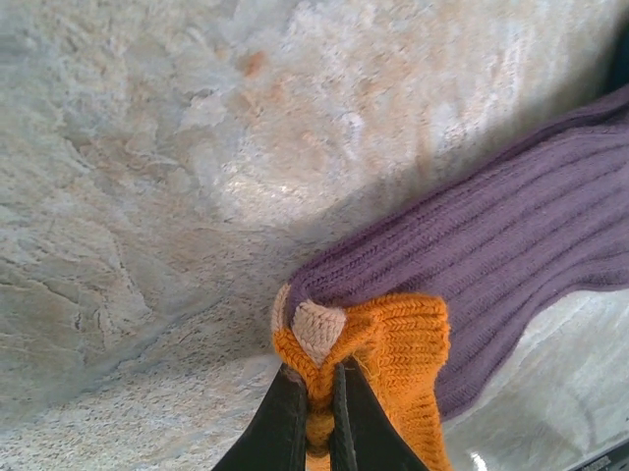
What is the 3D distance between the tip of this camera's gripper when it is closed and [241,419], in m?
0.032

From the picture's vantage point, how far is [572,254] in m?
0.153

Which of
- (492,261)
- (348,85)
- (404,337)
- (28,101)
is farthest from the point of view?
(492,261)

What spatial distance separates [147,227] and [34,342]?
0.103ft

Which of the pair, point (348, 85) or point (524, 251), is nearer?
point (348, 85)

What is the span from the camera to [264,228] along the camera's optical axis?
0.285 feet

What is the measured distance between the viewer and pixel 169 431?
0.099 metres

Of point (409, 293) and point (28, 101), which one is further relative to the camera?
point (409, 293)

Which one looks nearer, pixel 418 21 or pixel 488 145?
pixel 418 21

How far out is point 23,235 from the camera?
6.5 cm

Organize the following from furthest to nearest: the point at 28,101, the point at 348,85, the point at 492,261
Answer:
the point at 492,261
the point at 348,85
the point at 28,101

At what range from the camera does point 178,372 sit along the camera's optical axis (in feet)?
0.303

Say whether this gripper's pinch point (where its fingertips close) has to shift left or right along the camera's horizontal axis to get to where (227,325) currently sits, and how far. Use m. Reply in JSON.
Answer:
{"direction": "left", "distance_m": 0.022}

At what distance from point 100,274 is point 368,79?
6.8 cm

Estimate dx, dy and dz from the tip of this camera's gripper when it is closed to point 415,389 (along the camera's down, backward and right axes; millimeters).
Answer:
(14, -22, 30)

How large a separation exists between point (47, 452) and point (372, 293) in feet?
0.281

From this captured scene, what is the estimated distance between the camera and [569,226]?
14.5cm

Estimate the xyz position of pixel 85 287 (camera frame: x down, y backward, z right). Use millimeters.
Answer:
(10, -74, -44)

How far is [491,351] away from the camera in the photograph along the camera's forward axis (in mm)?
153

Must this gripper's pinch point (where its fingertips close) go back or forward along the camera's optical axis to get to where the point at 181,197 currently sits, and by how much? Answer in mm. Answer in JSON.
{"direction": "back", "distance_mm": 20}

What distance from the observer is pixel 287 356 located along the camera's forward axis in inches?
3.43

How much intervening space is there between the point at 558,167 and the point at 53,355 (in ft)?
0.493

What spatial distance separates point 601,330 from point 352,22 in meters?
0.227

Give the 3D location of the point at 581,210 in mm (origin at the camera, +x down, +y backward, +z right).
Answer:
(-10, -144, 101)

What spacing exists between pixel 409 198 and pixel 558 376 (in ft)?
0.582

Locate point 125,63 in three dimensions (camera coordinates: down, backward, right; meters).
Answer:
(-0.028, -0.062, -0.031)

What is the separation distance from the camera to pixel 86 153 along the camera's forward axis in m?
0.065
